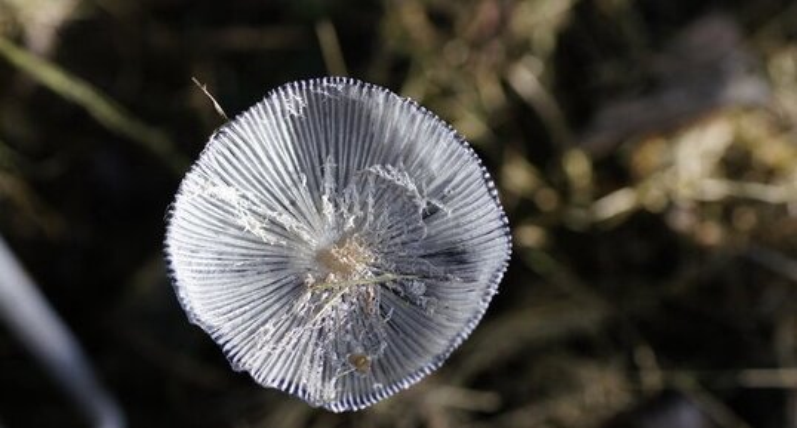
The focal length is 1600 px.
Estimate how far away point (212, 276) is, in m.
0.16
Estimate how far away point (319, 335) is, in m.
0.16
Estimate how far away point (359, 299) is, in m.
0.16
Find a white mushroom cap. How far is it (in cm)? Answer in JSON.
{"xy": [338, 240], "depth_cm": 16.2}
